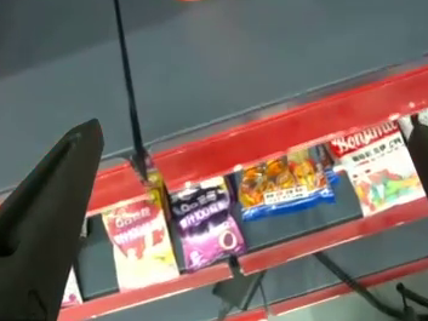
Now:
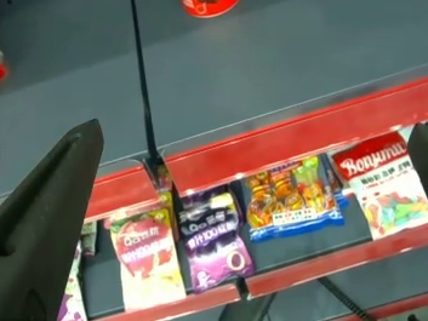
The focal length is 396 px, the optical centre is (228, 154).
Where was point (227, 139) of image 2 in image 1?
[216, 135]
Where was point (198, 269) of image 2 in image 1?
[190, 249]
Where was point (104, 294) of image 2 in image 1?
[98, 276]
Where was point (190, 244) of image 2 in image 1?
[182, 224]
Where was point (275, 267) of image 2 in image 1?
[267, 245]
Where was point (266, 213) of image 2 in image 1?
[257, 192]
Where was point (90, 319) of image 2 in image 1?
[85, 299]
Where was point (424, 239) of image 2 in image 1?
[414, 214]
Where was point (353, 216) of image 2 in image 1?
[344, 193]
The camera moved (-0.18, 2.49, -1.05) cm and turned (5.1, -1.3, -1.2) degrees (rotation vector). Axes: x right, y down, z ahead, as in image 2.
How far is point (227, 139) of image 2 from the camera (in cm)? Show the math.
Same point in image 1: (216, 135)
Lens distortion: small
With the camera's turn undone = (216, 135) rotated by (-5.1, 1.3, 1.2) degrees = (225, 170)
Shift in y = 170 - 139 = 31 px
Pixels from centre = 170 - 154 = 16 px
Depth = (focal length * move down - pixels from centre * move ahead) / shift = (396 * 2.49 - 16 * (-1.05)) / 31 = (986.04 - (-16.8)) / 31 = 1002.84 / 31 = 32.3 cm
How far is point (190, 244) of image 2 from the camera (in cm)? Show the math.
Same point in image 1: (182, 224)
Lens distortion: small
With the camera's turn undone = (182, 224) rotated by (-5.1, 1.3, 1.2) degrees = (188, 260)
Shift in y = 260 - 244 = 16 px
Pixels from centre = 260 - 154 = 106 px
Depth = (focal length * move down - pixels from centre * move ahead) / shift = (396 * 2.49 - 106 * (-1.05)) / 16 = (986.04 - (-111.3)) / 16 = 1097.34 / 16 = 68.6 cm
